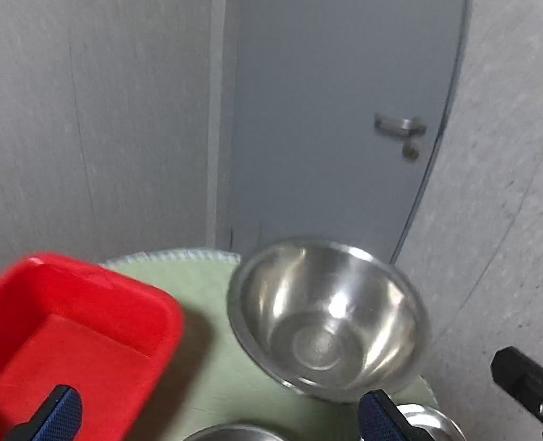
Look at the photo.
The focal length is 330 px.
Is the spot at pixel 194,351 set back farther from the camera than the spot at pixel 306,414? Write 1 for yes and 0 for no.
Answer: 1
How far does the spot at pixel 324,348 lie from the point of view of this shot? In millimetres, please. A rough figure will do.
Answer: 417 millimetres
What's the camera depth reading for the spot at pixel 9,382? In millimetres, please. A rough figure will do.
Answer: 274 millimetres
